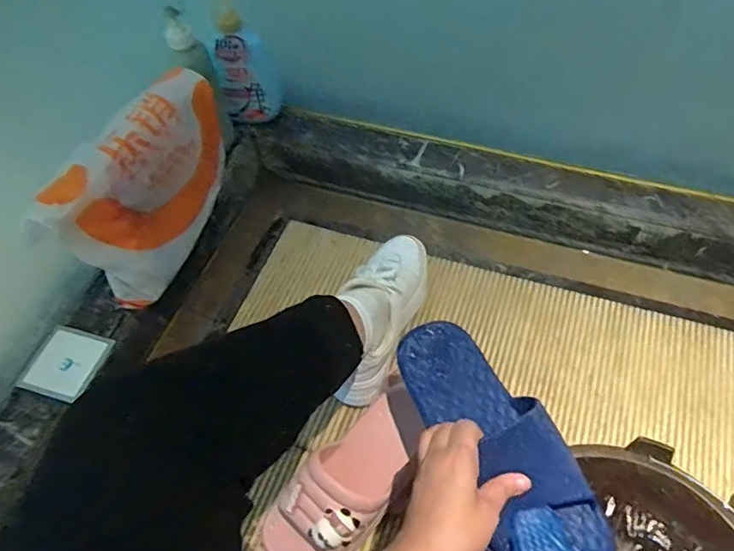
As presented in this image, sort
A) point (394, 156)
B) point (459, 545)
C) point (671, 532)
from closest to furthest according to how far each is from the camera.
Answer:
point (459, 545)
point (671, 532)
point (394, 156)

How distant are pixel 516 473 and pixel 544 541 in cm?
6.0

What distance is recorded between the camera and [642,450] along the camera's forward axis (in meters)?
0.52

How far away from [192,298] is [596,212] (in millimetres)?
629

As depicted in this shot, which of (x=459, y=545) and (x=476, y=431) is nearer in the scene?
(x=459, y=545)

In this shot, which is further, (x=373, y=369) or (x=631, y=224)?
(x=631, y=224)

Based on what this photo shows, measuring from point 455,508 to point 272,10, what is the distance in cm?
73.5

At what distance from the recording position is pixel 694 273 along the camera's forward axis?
82.7 cm

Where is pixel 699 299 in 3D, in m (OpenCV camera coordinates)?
(0.500, 0.037, 0.818)

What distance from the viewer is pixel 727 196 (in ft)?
2.54

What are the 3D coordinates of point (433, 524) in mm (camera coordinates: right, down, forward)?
(48, 180, 396)

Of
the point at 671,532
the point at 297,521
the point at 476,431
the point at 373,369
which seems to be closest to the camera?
the point at 476,431

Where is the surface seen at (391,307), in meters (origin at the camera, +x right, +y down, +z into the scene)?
(0.031, 0.041, 0.713)

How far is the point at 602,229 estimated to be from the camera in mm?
842

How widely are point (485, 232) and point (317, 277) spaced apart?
0.922 ft

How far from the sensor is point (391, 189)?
93.5 centimetres

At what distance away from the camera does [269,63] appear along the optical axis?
888 mm

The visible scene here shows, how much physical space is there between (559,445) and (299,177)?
67.0 centimetres

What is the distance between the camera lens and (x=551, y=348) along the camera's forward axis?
2.553ft

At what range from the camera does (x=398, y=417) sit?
0.64 meters

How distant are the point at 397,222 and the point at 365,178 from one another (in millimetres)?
93

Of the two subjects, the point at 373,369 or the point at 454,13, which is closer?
the point at 373,369

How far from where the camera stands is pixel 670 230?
2.627ft
